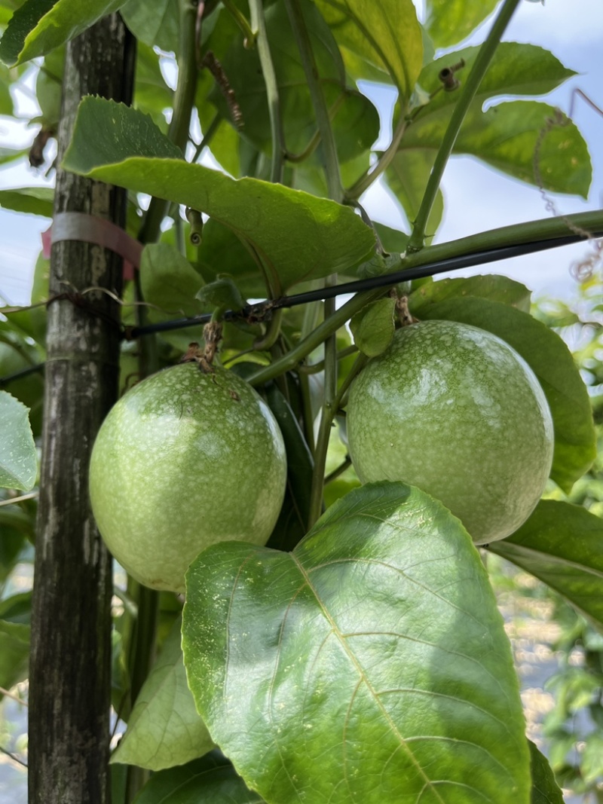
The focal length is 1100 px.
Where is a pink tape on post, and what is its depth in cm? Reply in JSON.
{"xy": [95, 236], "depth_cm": 41.0}
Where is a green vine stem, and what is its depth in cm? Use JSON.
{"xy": [325, 414], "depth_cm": 39.0}
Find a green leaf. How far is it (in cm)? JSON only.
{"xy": [224, 199], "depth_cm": 31.7}
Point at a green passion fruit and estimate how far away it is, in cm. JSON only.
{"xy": [455, 423], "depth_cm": 33.7}
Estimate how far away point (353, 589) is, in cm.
30.9
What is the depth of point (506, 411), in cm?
34.1
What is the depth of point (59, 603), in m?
0.388
